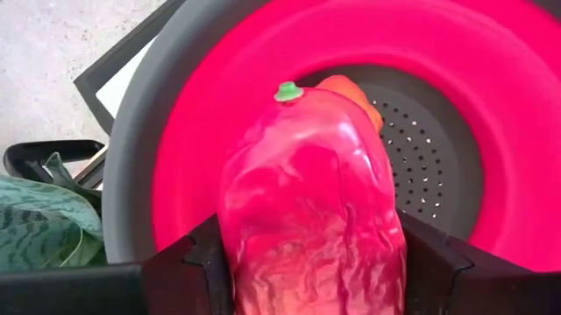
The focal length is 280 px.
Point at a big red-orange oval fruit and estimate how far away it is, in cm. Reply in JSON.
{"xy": [307, 192], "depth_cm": 6.8}
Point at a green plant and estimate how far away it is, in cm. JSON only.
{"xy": [35, 220], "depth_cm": 19.0}
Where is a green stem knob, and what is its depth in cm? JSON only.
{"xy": [288, 91], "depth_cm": 7.7}
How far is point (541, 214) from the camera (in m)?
0.128
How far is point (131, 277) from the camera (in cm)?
3.6
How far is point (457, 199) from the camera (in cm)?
16.4
